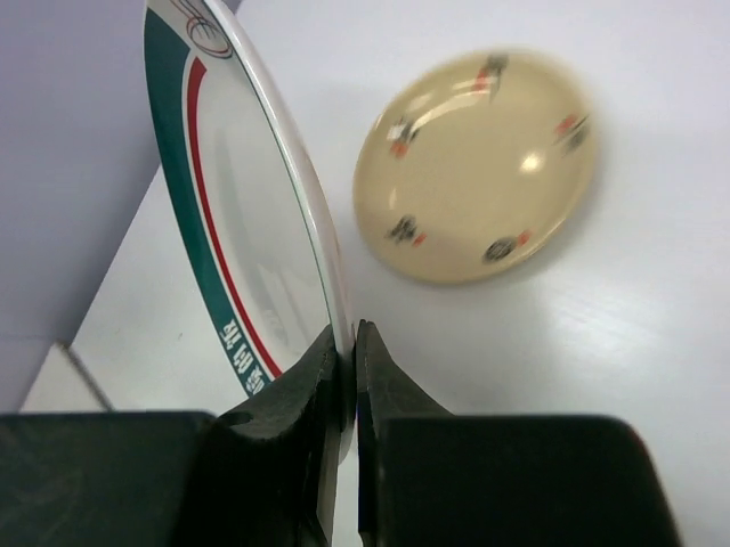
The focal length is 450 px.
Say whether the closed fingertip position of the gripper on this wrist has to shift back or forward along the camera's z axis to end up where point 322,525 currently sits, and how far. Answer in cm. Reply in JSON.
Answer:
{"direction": "back", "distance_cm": 4.9}

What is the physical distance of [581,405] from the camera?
0.21 meters

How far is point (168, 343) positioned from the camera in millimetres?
393

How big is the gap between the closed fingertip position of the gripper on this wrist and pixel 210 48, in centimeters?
11.8

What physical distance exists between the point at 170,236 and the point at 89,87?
0.18 meters

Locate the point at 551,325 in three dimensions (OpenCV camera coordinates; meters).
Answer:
(0.093, 0.024, 0.227)

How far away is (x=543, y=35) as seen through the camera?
27.1cm

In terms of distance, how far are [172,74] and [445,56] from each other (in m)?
0.19

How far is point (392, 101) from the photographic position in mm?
307

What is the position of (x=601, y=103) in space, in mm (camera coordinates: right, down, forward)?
(127, -94, 242)

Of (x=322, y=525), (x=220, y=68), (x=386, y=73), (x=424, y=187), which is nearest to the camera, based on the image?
(x=322, y=525)

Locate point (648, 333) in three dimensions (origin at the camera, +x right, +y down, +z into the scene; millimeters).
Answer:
(128, 26, 203)

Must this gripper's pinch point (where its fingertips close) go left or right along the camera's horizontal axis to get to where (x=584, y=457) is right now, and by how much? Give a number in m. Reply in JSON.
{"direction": "right", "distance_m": 0.021}

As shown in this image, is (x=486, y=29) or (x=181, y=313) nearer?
(x=486, y=29)

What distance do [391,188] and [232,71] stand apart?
0.15m

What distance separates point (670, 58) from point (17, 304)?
59.9 centimetres

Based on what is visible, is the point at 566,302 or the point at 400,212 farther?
the point at 400,212

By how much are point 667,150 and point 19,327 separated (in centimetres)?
59.9

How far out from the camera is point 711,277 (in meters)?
0.20

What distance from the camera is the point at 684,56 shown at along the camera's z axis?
225 mm

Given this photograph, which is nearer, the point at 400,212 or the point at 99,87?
the point at 400,212

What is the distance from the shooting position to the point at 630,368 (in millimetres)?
203

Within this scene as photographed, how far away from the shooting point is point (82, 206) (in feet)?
1.59

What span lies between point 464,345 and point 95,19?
468 millimetres

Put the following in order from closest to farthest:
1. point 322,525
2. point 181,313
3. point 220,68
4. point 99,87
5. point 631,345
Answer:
point 322,525, point 220,68, point 631,345, point 181,313, point 99,87

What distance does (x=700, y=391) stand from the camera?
0.19m

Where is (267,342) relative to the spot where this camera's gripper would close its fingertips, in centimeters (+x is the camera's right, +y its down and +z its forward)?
(-4.8, 1.6, 9.2)
